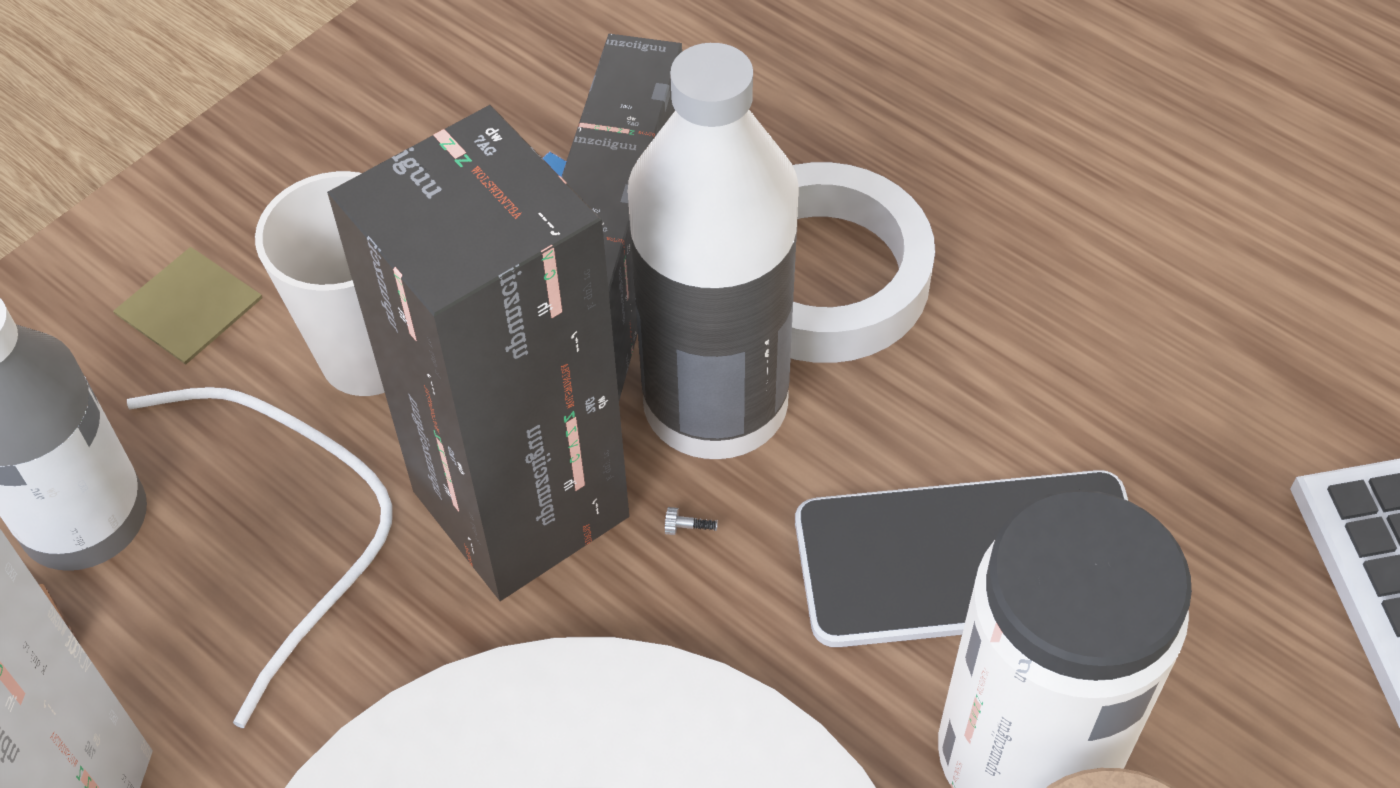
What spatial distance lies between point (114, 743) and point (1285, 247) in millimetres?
581

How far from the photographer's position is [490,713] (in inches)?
27.19

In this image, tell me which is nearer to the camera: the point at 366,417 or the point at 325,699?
the point at 325,699

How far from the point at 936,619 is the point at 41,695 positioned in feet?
1.149

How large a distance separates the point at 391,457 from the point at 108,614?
0.453 ft

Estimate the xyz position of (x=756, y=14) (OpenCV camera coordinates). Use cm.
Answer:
(3.1, -20.8, 94.1)

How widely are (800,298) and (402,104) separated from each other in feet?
0.800

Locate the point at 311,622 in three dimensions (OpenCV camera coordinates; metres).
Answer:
(-0.164, 0.097, 0.728)

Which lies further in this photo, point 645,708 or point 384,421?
point 384,421

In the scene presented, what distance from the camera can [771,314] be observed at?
704mm

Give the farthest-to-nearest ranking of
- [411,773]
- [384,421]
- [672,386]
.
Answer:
[384,421] > [672,386] > [411,773]

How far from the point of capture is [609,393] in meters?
0.676

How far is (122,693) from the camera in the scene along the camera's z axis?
28.13 inches

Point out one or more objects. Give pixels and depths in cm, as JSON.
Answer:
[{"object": "bottle", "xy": [713, 263], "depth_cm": 66.2}, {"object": "bolt", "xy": [686, 522], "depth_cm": 74.8}]

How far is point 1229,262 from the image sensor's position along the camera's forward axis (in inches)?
32.97

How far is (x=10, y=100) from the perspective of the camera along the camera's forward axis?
79.64 inches

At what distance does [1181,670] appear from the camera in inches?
28.11

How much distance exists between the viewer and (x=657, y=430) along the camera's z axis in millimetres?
781
